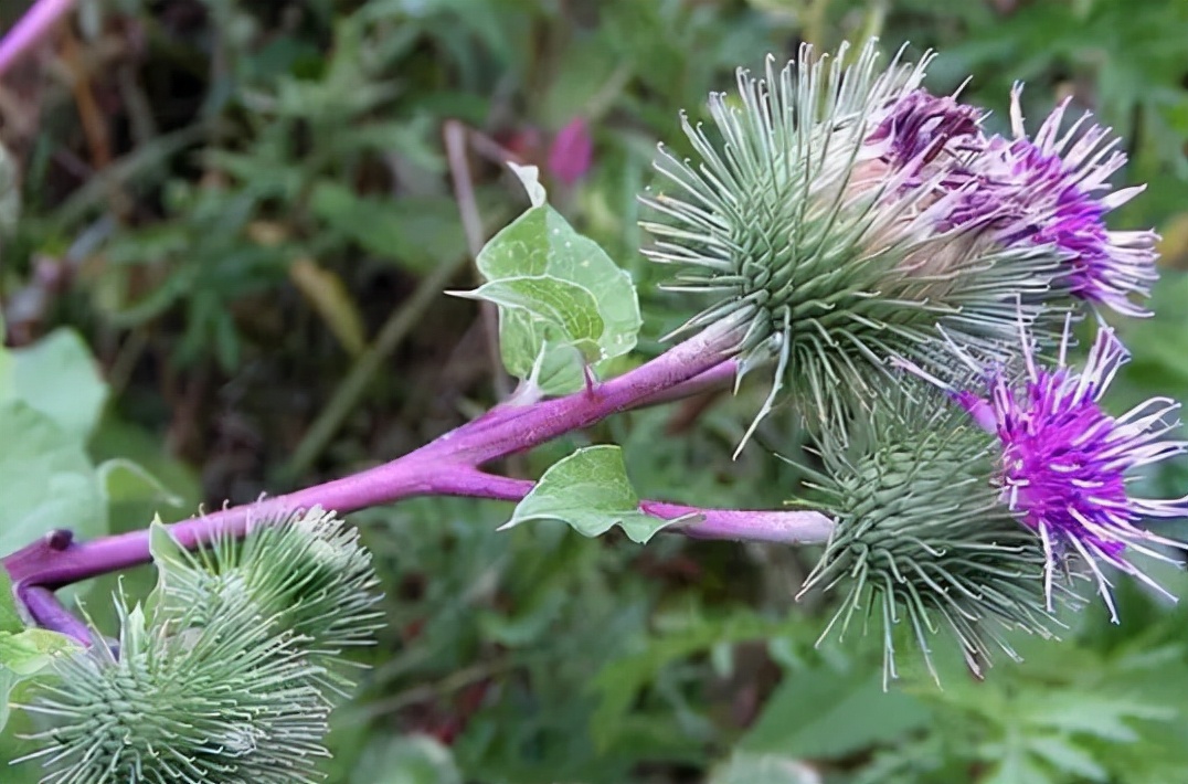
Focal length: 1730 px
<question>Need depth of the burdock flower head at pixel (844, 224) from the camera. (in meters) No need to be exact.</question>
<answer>0.17 m, roughly.</answer>
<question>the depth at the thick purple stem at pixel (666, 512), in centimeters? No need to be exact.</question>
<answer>Its depth is about 17 cm.</answer>
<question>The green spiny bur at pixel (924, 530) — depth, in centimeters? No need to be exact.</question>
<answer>It's roughly 17 cm from the lens.</answer>
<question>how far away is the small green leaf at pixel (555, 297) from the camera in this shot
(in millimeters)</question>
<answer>About 166 mm.</answer>
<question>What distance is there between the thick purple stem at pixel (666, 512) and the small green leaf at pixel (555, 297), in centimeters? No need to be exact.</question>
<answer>Looks like 2 cm.</answer>
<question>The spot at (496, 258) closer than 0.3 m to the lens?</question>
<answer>yep</answer>
